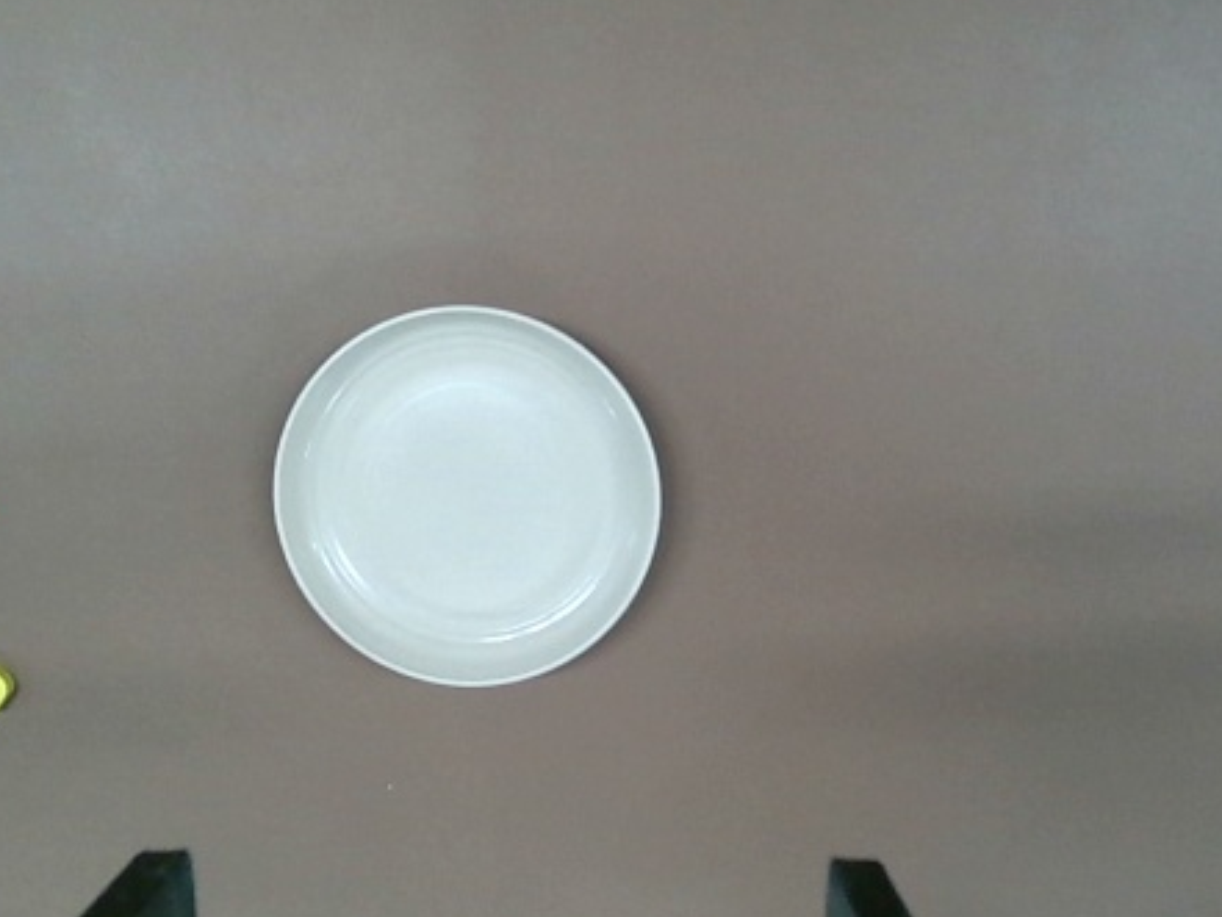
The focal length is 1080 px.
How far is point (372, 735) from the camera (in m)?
0.601
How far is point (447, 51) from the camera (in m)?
0.529
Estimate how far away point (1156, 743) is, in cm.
58.1
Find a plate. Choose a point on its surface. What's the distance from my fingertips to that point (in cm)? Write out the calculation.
Where the fingertips would meet: at (521, 882), depth ~ 16.4 cm
Plate: at (464, 452), depth ~ 56.1 cm
Ahead = object depth - fingertip depth = 56.1 - 16.4 = 39.7 cm
Right of the fingertips ~ -5.6 cm
Down from the fingertips ~ -8.0 cm
Straight-line distance = sqrt(ahead**2 + right**2 + down**2) = sqrt(39.7**2 + (-5.6)**2 + (-8.0)**2) = 40.9 cm
